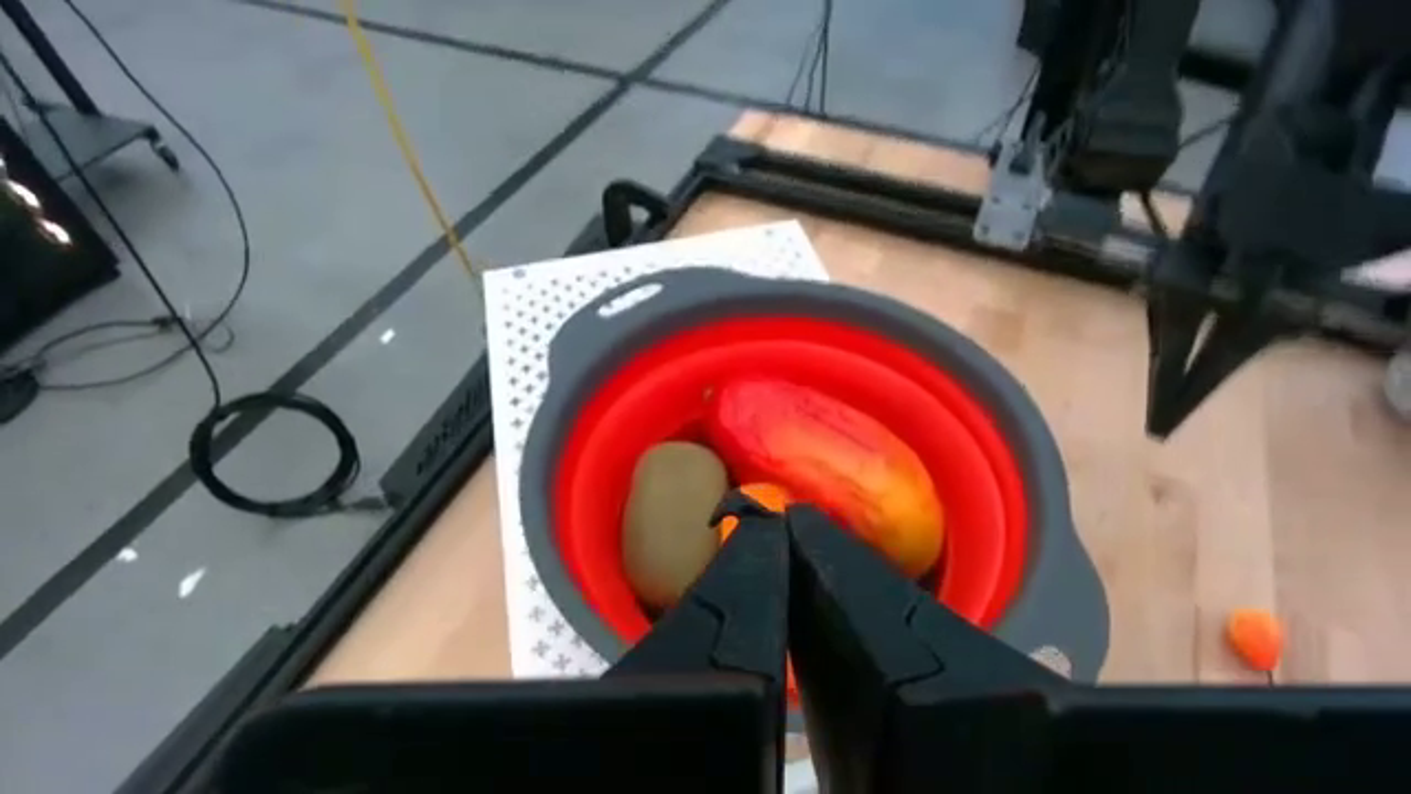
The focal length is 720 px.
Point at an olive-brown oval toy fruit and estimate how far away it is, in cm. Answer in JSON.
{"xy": [677, 475], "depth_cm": 29.9}
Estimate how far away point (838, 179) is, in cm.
75.0
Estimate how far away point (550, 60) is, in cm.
286.6
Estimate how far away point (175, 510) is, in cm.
151.0
